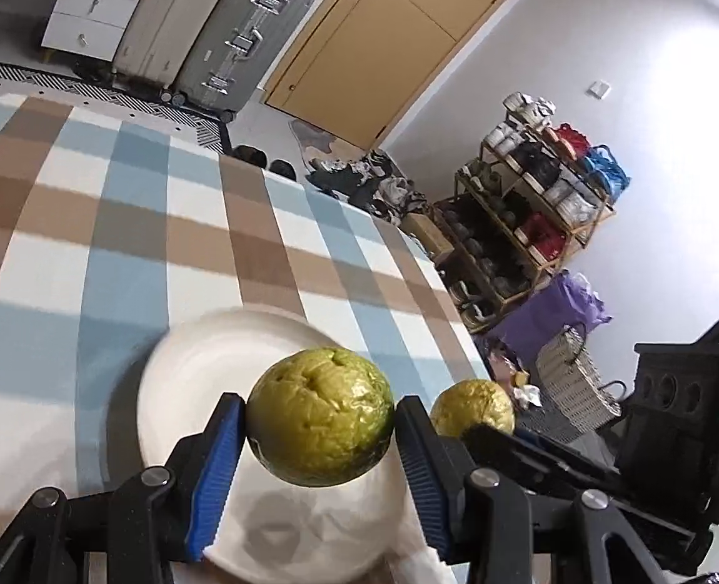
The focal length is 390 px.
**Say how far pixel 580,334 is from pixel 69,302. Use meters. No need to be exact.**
About 1.38 m.

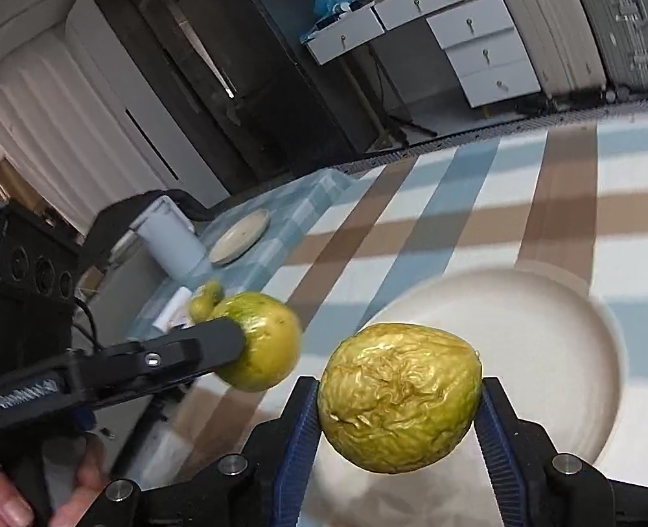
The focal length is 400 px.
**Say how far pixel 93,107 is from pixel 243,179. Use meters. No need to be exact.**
About 1.71 m.

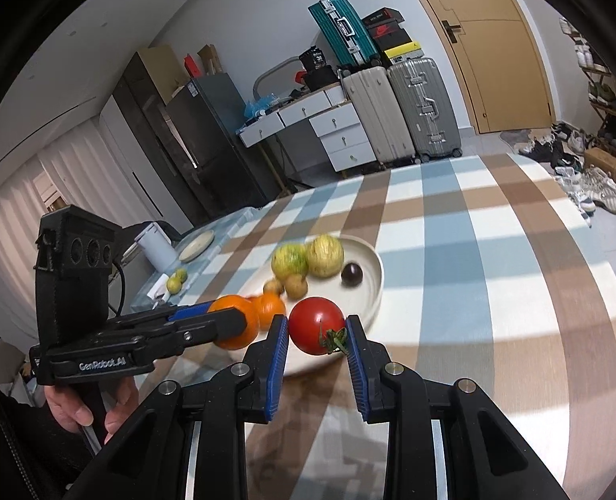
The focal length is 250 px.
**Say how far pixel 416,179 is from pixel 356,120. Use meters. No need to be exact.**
About 1.38 m.

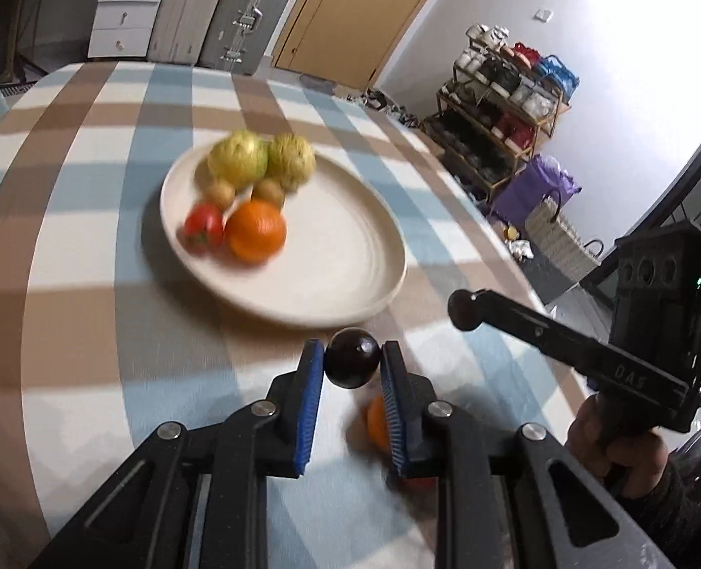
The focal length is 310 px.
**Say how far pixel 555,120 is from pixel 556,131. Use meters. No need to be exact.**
About 0.15 m.

